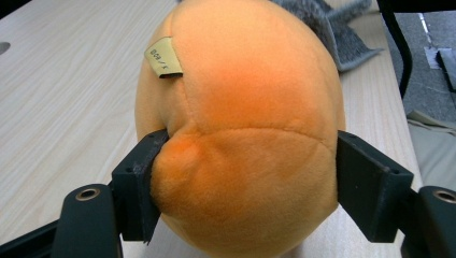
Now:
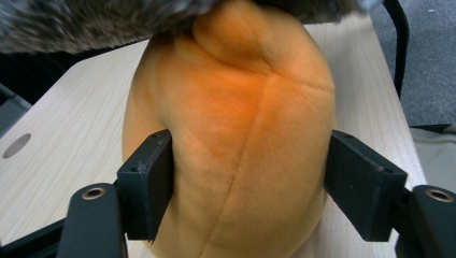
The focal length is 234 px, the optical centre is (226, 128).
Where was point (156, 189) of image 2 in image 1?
on the gripper
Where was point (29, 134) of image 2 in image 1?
[8, 44]
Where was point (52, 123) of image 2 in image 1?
[38, 37]
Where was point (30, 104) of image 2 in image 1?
out of view
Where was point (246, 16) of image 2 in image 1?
out of view
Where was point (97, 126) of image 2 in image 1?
[100, 49]
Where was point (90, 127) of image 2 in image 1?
[92, 48]
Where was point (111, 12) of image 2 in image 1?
moved
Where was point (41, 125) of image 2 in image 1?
[23, 36]
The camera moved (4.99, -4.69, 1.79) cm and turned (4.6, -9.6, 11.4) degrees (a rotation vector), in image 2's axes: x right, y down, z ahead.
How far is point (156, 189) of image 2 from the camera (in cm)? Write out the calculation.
Same point in image 1: it moves with the camera, so can't triangulate
Depth by eye: about 7.3 cm
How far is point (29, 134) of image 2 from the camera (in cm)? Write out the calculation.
Same point in image 1: (8, 44)
Lens distortion: small
Without the rotation = (8, 44) rotated by (-4.6, 9.6, -11.4) degrees = (66, 108)
Parallax in x = 66 - 29 = 37 px
Pixels from centre = 66 - 226 = -160 px
Depth = (focal length * move right - pixels from centre * move ahead) / parallax = (234 * 4.99 - (-160) * 1.79) / 37 = (1167.66 - (-286.4)) / 37 = 1454.06 / 37 = 39.3 cm
